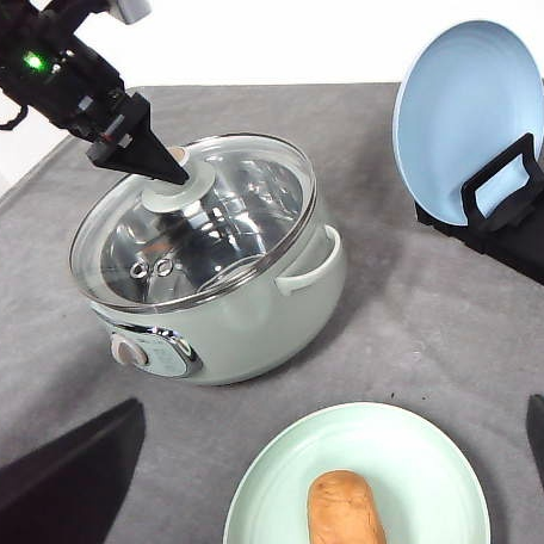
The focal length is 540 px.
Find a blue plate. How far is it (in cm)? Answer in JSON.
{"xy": [470, 96], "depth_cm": 56.1}
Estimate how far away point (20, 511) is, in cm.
7.7
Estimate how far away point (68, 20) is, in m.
0.385
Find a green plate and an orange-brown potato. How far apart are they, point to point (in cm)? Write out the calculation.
Green plate: pixel (427, 492), depth ~ 42.2 cm
Orange-brown potato: pixel (347, 542), depth ~ 36.6 cm
Offset in the image plane ~ 6.5 cm
Depth offset = 42.2 - 36.6 = 5.6 cm
Distance = sqrt(offset in the image plane**2 + depth offset**2) = sqrt(6.5**2 + 5.6**2) = 8.6 cm
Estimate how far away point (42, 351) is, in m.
0.641
